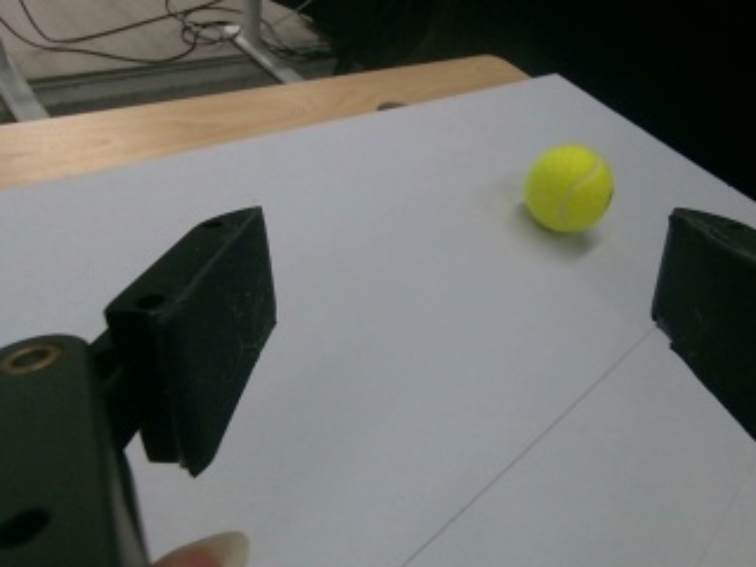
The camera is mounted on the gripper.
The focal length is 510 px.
The true width of the tennis ball located at [570, 185] is 6.5 cm.
Measured from the camera, the tennis ball located at [570, 185] is 36.7 cm away.
